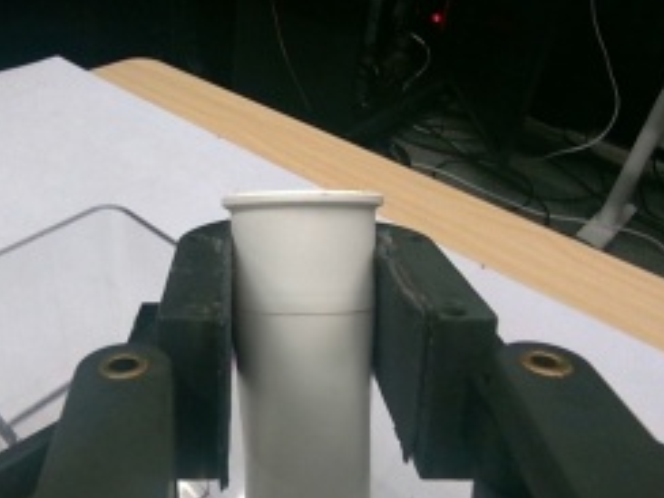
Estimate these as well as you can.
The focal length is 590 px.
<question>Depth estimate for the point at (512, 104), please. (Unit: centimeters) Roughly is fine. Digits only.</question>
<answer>151</answer>
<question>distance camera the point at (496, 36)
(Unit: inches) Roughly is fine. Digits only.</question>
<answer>63</answer>
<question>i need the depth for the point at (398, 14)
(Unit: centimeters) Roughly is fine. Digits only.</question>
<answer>171</answer>
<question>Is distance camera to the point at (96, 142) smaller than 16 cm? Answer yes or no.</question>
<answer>no</answer>
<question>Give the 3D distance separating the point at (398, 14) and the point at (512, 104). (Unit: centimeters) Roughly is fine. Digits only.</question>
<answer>45</answer>
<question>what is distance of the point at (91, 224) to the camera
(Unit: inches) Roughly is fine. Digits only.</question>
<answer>6</answer>
